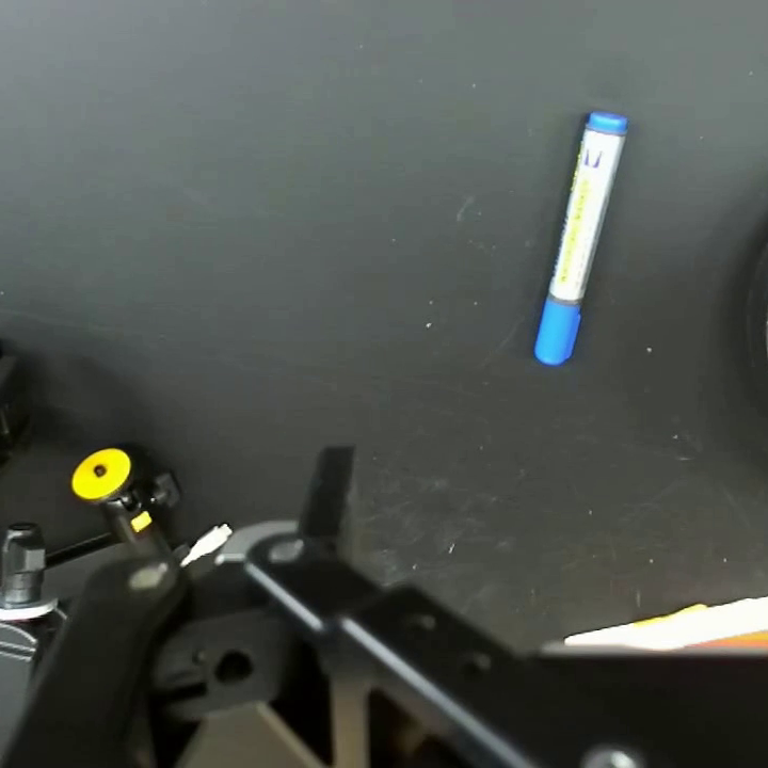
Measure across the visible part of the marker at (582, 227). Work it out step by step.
True size: about 13.4 cm
Endpoints: (551, 365), (608, 113)
Apparent size = sqrt((608 - 551)^2 + (365 - 113)^2) = 258 px
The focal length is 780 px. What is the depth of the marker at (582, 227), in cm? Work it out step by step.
Depth = focal length * true size / apparent size = 780 * 13.4 / 258 = 40.5 cm
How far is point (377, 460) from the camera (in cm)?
47.7
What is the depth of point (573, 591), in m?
0.521
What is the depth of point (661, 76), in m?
0.365
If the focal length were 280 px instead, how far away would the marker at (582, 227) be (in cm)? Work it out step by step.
Depth = focal length * true size / apparent size = 280 * 13.4 / 258 = 14.5 cm
